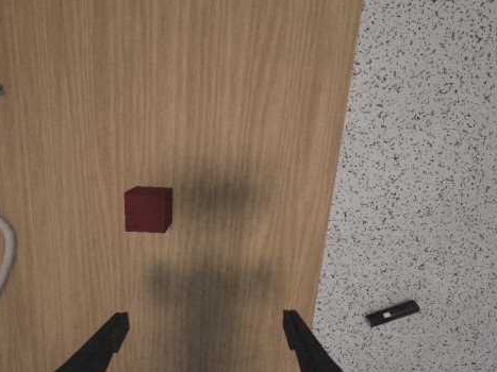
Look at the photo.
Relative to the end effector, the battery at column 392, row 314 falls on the right.
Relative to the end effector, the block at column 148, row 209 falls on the left.
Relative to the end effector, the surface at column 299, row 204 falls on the right.
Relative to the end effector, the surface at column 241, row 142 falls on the right.
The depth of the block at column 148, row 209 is 195 millimeters.
